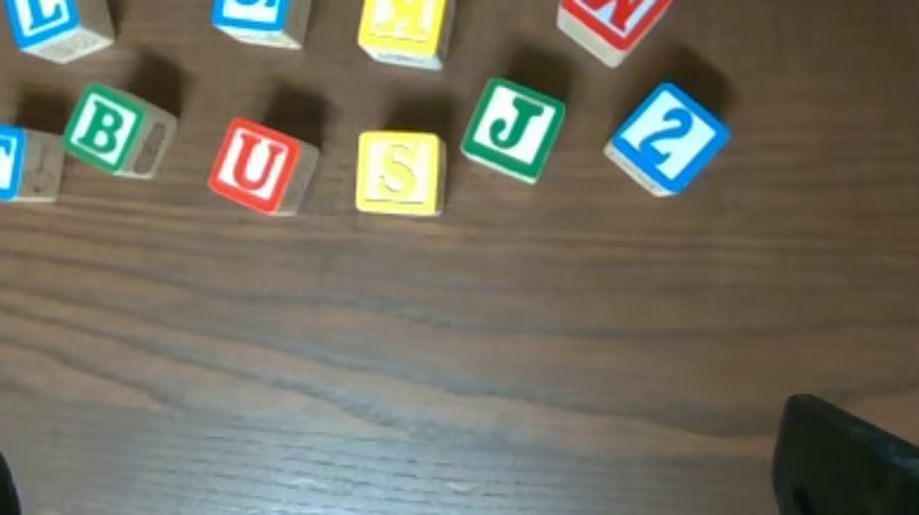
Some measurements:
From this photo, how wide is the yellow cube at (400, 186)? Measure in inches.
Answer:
1.3 inches
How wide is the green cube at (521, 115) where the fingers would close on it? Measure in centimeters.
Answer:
3.0 centimeters
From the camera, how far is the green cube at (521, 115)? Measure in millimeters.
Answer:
279 millimeters
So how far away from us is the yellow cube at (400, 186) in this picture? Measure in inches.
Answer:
11.3 inches
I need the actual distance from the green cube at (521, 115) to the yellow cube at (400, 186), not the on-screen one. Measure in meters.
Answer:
0.051 meters
